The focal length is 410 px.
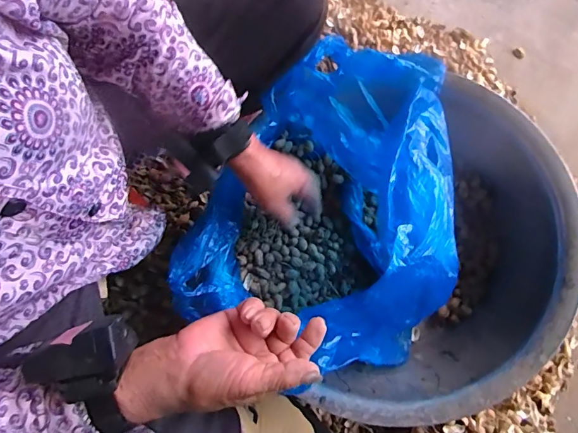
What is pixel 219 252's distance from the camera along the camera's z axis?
0.50m

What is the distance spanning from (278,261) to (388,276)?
0.19 m

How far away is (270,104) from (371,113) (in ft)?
0.42

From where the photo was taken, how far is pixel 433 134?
0.45 m

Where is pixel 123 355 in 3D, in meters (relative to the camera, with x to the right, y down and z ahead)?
(-0.112, 0.094, 0.278)

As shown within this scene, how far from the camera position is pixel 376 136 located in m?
0.52

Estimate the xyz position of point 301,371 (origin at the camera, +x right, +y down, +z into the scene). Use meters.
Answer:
(0.010, 0.115, 0.304)

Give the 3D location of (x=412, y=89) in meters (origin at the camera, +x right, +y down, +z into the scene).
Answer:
(0.149, -0.153, 0.491)

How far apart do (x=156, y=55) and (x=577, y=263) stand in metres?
0.49

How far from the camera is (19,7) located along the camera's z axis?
0.23 metres

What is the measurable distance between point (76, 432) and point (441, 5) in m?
0.98

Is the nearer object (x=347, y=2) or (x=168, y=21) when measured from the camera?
(x=168, y=21)

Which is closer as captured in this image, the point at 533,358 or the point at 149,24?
the point at 149,24

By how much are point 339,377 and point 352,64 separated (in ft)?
1.28

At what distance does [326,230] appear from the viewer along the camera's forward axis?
58.7cm

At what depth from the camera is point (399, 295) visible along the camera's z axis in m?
0.42

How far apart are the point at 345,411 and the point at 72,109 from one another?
0.40 m

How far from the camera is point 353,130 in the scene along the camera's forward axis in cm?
52.8

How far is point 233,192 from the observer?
0.49 metres

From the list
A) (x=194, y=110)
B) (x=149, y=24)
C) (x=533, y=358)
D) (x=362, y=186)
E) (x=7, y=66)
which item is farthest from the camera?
(x=362, y=186)

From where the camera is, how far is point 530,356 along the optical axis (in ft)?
1.46

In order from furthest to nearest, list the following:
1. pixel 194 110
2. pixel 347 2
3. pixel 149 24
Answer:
1. pixel 347 2
2. pixel 194 110
3. pixel 149 24

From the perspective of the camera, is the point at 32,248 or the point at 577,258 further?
the point at 577,258
